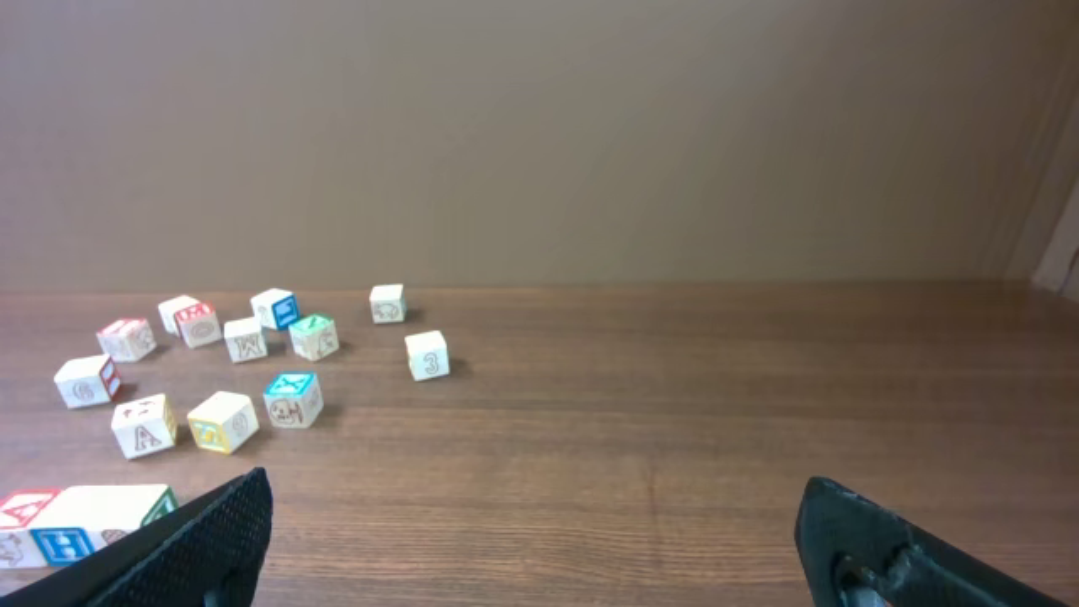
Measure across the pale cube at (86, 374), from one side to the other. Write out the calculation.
Real span ~ 4.0 cm
Edges: (83, 357), (92, 405)
Apparent span = sqrt((92 - 83)**2 + (405 - 357)**2) = 49 px
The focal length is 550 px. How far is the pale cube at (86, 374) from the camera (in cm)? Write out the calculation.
Depth = focal length * real span / apparent span = 550 * 4.0 / 49 = 44.9 cm
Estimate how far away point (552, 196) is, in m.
0.587
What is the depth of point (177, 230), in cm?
61.3
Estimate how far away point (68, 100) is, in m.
0.554
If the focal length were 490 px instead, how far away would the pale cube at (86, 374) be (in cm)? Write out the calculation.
Depth = focal length * real span / apparent span = 490 * 4.0 / 49 = 40.0 cm
